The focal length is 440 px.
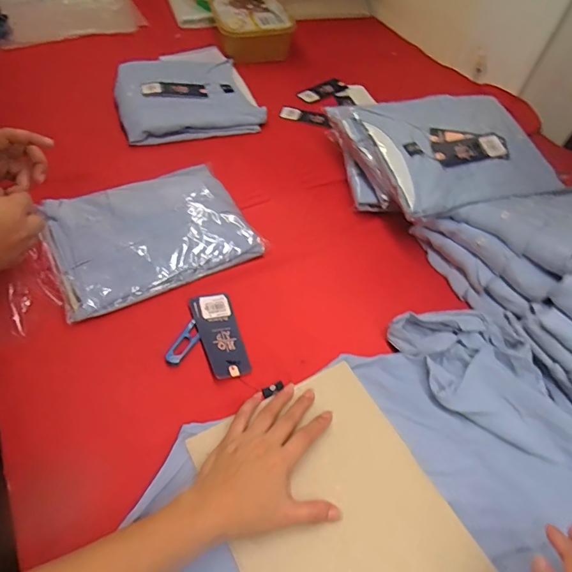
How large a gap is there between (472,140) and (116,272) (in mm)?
545

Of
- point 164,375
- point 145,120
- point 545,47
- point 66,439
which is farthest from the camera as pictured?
point 545,47

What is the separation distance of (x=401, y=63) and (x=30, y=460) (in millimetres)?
1085

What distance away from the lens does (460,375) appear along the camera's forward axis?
1.679ft

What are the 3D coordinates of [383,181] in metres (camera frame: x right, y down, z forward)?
(0.142, -0.152, 0.639)

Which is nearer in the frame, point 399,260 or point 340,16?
point 399,260

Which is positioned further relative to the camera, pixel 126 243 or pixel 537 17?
pixel 537 17

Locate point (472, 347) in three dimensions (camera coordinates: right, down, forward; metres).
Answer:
(0.229, 0.076, 0.538)

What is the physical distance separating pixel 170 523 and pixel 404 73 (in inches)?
40.88

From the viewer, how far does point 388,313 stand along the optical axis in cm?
58.8

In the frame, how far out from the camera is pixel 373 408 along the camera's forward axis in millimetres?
505

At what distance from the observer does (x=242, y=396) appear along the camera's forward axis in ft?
1.615

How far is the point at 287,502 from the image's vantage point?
1.322 feet

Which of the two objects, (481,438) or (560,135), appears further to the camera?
(560,135)

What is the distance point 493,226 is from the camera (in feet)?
1.842

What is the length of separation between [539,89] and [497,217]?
0.573 metres

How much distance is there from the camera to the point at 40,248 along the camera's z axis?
0.582 metres

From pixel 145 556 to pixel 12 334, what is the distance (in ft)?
1.035

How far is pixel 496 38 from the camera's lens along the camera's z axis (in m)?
0.980

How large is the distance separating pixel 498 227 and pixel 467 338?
14.7cm

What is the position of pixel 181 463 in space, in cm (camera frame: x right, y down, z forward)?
(-10.4, 17.8, 43.9)

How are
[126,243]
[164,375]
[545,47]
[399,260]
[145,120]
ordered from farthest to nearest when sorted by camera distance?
[545,47] → [145,120] → [399,260] → [126,243] → [164,375]

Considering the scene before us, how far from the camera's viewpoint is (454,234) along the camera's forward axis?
0.607m
